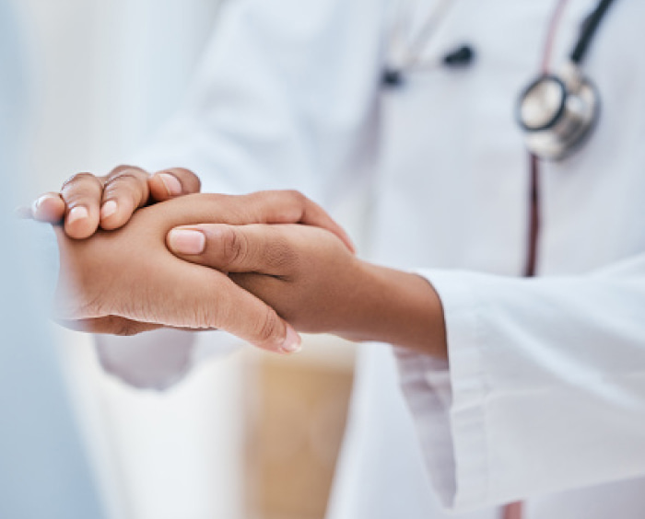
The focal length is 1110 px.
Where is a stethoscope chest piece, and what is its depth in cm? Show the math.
Location: (557, 113)
Edges: (535, 155), (579, 70)
Apparent span = sqrt((579 - 535)^2 + (155 - 70)^2) = 96 px
True span ≈ 5.2 cm
Distance = focal length * true span / apparent span = 1110 * 5.2 / 96 = 60.1 cm
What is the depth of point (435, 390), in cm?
55.4
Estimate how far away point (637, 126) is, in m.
0.586
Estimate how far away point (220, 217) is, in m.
0.480
